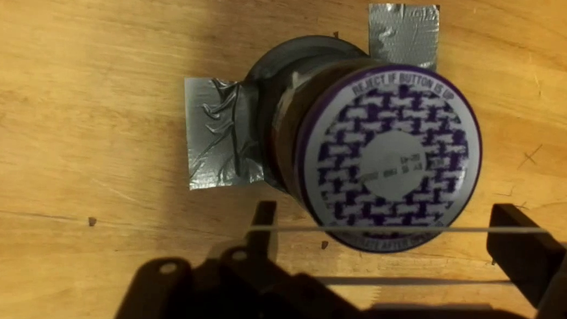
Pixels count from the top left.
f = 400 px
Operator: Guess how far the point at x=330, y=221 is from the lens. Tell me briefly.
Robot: The camera is 0.137 m from the point at x=330, y=221.
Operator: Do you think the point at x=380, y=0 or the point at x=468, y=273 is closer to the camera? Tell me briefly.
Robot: The point at x=380, y=0.
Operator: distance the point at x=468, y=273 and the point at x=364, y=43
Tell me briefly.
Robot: Approximately 0.193 m.
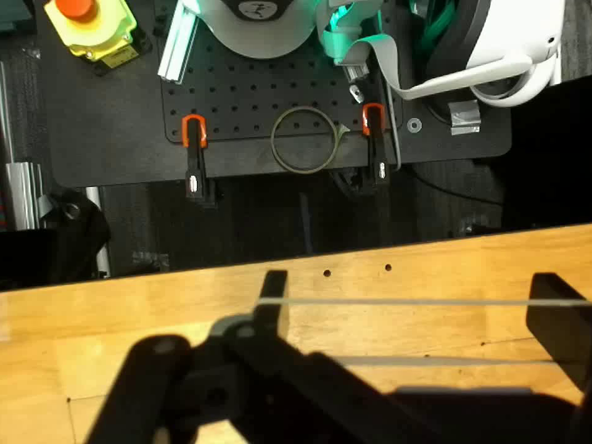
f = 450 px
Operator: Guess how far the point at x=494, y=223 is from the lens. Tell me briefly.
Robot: The camera is 1.408 m from the point at x=494, y=223.
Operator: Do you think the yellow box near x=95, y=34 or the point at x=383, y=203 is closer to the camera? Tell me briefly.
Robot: The yellow box near x=95, y=34.
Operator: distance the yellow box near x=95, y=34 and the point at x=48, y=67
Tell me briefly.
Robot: Approximately 0.108 m.
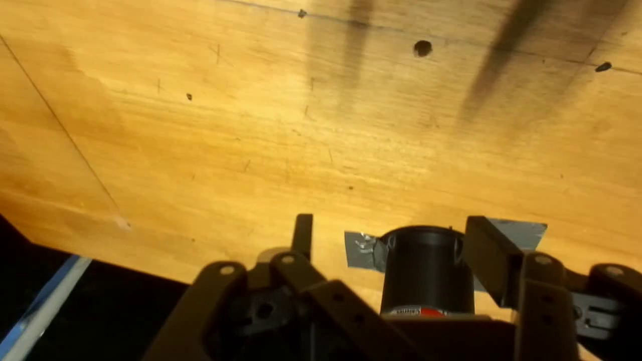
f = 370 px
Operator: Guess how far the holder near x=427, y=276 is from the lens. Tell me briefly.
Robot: The camera is 0.307 m from the holder near x=427, y=276.
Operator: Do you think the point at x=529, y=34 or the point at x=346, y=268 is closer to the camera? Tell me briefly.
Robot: The point at x=529, y=34.
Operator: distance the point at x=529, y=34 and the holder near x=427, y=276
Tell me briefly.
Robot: Approximately 0.197 m.
